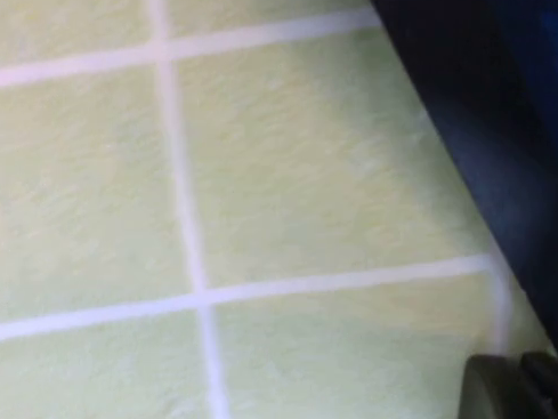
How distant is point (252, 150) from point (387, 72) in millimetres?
27

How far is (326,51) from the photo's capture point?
121 mm

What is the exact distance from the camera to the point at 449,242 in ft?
0.416

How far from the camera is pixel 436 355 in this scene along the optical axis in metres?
0.137

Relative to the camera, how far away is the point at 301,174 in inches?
4.96

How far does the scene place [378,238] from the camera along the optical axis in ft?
0.418

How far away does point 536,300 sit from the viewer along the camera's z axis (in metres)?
0.118

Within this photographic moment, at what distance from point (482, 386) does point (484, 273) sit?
0.097 ft

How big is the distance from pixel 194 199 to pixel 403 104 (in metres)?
0.041

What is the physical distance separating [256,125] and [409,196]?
0.099ft

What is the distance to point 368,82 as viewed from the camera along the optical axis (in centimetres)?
12.1

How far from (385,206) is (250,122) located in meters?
0.029

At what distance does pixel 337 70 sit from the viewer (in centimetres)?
12.1

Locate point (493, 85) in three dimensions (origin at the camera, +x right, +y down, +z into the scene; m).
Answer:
(0.032, -0.019, 0.107)

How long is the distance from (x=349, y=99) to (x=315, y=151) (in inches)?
0.43

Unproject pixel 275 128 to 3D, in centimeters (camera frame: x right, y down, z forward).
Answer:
(-0.1, -1.5, 12.4)

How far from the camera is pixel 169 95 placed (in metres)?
0.122

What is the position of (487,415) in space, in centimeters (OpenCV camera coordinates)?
(3.0, 3.0, 10.0)
